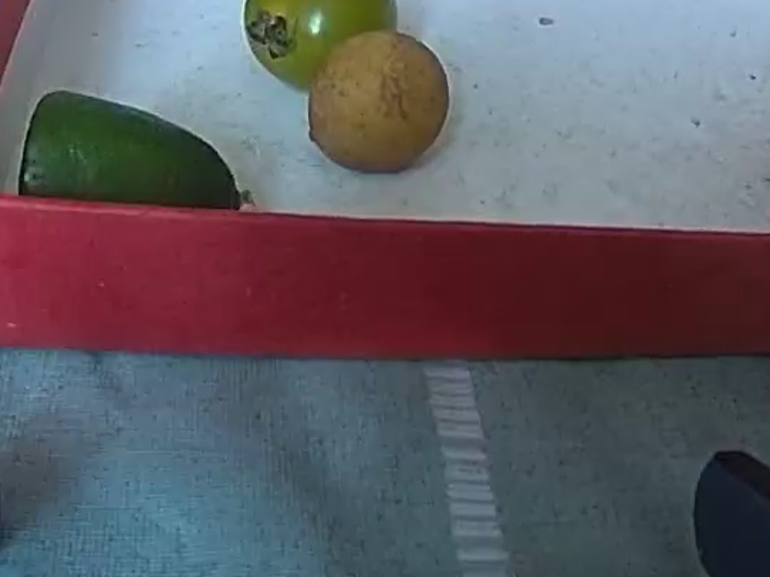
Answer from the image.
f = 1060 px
Q: If the red-rimmed white tray near (641, 41) were pushed a little toward the right edge of the frame, would it get farther from the centre?
A) yes B) no
A: A) yes
Q: To tow the red-rimmed white tray near (641, 41) toward the nearer side edge of the picture, do you pull it left?
A) no B) yes
A: A) no
